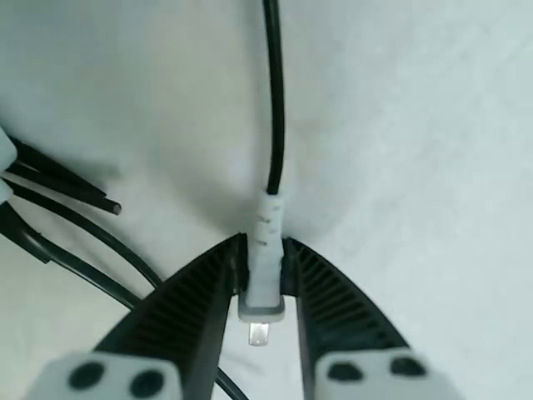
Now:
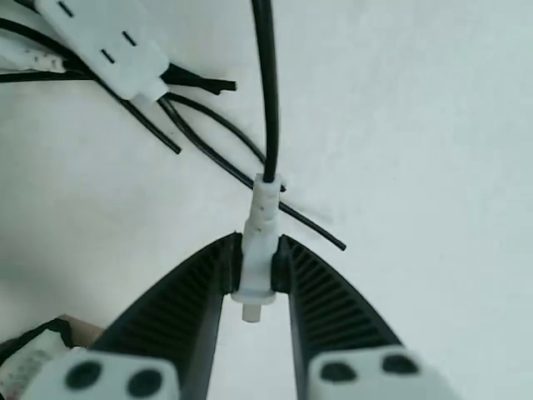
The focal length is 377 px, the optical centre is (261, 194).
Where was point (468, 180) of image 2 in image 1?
[461, 367]
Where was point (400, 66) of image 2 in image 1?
[395, 220]
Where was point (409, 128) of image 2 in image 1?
[391, 296]
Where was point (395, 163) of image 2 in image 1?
hidden
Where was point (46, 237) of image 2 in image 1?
out of view
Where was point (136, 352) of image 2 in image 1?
on the gripper
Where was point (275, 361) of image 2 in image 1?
out of view
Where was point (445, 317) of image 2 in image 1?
out of view
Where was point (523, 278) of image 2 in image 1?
out of view
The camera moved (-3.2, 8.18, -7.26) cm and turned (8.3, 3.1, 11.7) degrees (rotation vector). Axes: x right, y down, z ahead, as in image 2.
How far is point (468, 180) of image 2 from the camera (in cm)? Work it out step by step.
Same point in image 1: (461, 367)
Lens distortion: small
Without the rotation = (461, 367) rotated by (-8.3, -3.1, -11.7) degrees = (486, 386)
Shift in y = 386 − 180 = 206 px
Pixels from centre = 386 − 194 = 192 px
Depth = (focal length × move down − pixels from centre × move ahead) / shift = (377 × 8.18 − 192 × (-7.26)) / 206 = (3083.86 − (-1393.92)) / 206 = 4477.78 / 206 = 21.7 cm
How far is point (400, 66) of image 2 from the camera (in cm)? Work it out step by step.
Same point in image 1: (395, 220)
Lens distortion: small
Without the rotation = (395, 220) rotated by (-8.3, -3.1, -11.7) degrees = (382, 249)
Shift in y = 249 − 66 = 183 px
Pixels from centre = 249 − 194 = 55 px
Depth = (focal length × move down − pixels from centre × move ahead) / shift = (377 × 8.18 − 55 × (-7.26)) / 183 = (3083.86 − (-399.3)) / 183 = 3483.16 / 183 = 19.0 cm
